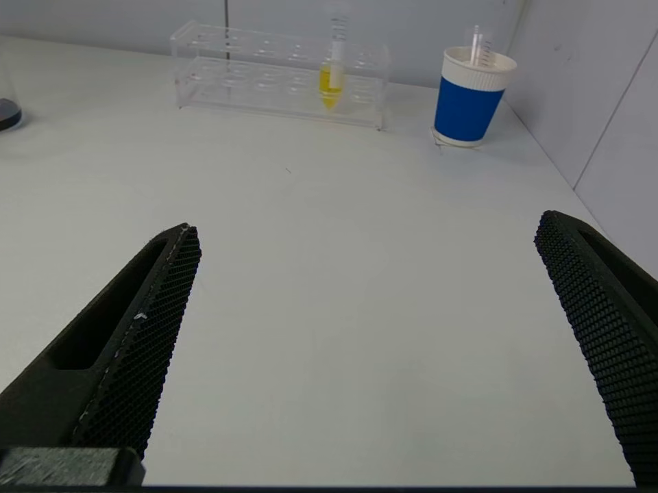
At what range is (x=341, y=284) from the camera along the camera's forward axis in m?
0.31

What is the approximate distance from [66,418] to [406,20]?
66.8cm

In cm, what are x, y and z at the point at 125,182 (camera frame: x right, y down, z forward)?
(-17.1, -5.4, 37.8)

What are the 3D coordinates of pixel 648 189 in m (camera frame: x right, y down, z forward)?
(0.257, -0.046, 0.354)

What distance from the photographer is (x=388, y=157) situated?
0.47m

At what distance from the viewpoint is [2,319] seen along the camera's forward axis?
0.26 meters

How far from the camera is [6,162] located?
38.2cm

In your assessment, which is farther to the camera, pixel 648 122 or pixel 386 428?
pixel 648 122

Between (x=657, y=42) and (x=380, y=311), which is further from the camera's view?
(x=657, y=42)

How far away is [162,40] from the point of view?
0.64 m

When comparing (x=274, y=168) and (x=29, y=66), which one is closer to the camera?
(x=274, y=168)

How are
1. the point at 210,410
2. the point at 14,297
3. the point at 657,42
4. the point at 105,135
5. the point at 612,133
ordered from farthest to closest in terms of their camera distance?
the point at 105,135 > the point at 612,133 > the point at 657,42 > the point at 14,297 > the point at 210,410

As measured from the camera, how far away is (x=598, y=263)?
97 mm

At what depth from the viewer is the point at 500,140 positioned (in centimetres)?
53.8

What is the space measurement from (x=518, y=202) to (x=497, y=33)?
0.34 metres

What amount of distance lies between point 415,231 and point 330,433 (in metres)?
0.20

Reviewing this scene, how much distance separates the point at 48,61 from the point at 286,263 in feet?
1.60

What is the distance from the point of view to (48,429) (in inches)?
2.57

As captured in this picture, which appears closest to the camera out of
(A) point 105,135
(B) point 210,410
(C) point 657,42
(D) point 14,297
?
(B) point 210,410

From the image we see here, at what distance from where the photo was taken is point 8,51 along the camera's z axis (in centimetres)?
59.2

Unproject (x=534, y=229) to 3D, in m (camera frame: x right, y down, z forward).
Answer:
(0.183, -0.015, 0.393)

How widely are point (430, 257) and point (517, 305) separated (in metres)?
0.07

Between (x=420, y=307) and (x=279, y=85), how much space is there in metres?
0.39
